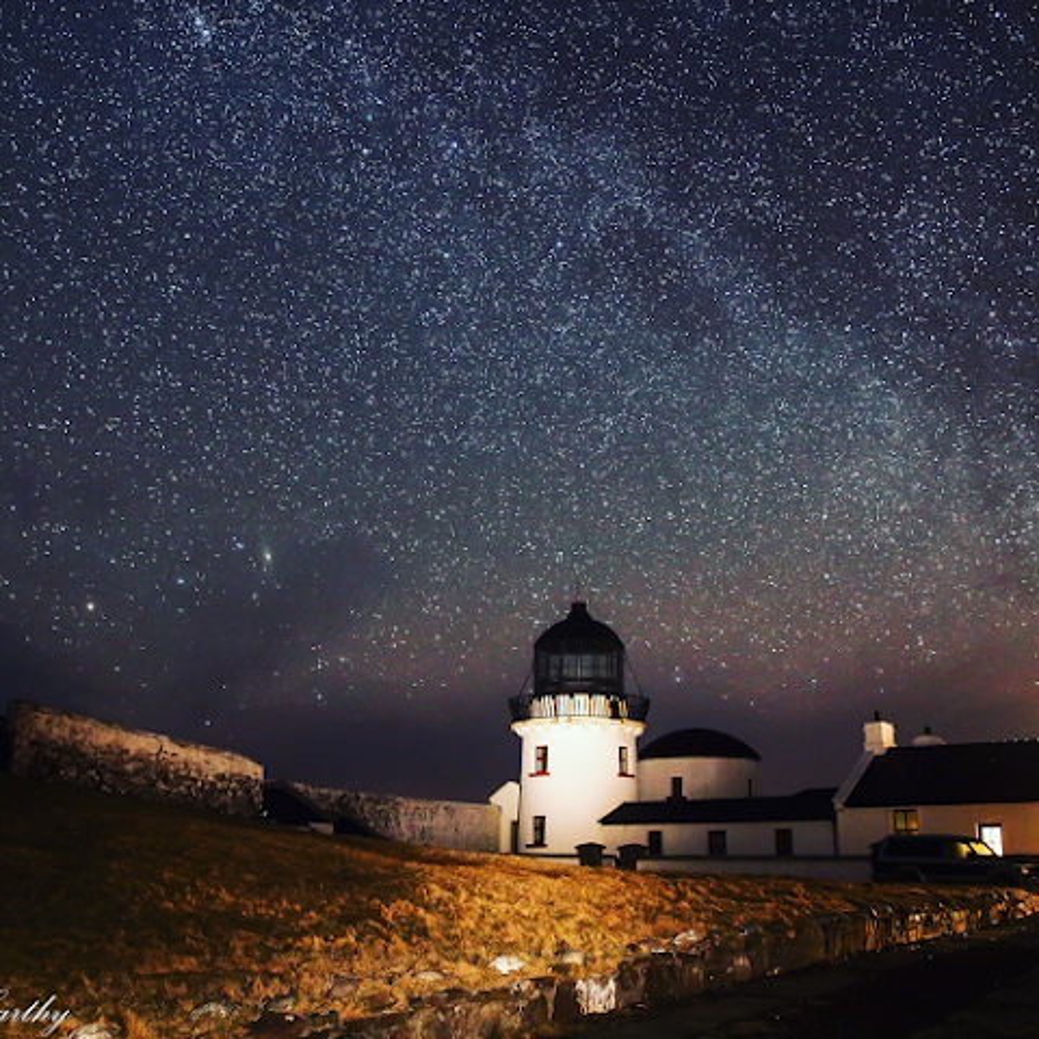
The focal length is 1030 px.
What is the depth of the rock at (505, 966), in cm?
871.9
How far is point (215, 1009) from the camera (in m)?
6.73
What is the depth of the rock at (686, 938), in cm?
1014.1
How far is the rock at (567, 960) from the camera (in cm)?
880.9
